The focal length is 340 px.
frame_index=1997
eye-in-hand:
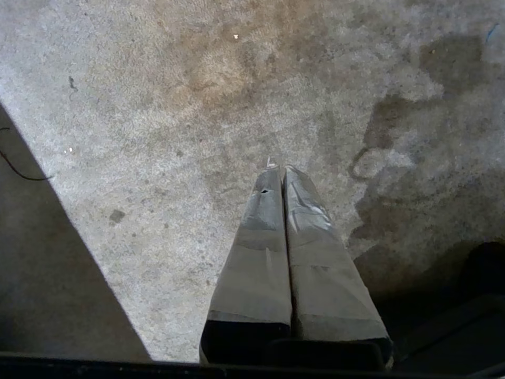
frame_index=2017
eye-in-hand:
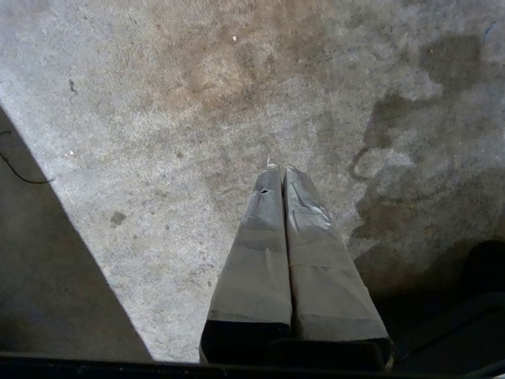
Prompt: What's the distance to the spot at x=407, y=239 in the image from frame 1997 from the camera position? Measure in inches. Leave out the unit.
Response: 19.1

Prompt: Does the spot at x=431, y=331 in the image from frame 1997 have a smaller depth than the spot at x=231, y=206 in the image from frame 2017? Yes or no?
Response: Yes.

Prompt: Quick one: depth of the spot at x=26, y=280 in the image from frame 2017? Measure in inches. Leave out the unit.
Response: 21.2

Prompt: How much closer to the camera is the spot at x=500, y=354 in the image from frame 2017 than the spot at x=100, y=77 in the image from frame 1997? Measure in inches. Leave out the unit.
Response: 6.8

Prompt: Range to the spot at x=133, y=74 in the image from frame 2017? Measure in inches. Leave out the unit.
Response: 17.3

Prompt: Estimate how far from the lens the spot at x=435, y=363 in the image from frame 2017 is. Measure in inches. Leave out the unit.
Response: 11.9

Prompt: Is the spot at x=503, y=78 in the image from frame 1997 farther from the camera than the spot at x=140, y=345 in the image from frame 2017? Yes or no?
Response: No.

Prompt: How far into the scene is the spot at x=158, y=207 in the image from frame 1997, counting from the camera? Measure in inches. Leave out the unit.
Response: 19.2

